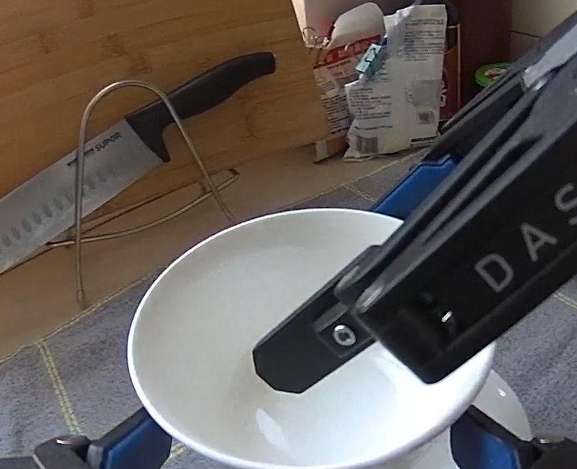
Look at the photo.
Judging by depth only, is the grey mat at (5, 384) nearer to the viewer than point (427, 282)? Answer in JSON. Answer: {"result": false}
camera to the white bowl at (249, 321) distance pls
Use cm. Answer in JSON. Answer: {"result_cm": 18.6}
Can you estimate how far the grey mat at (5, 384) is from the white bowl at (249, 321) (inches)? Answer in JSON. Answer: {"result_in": 8.8}
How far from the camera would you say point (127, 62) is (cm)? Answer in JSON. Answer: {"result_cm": 38.1}
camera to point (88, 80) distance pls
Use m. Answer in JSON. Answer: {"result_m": 0.368}
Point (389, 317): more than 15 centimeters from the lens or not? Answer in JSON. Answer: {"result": false}
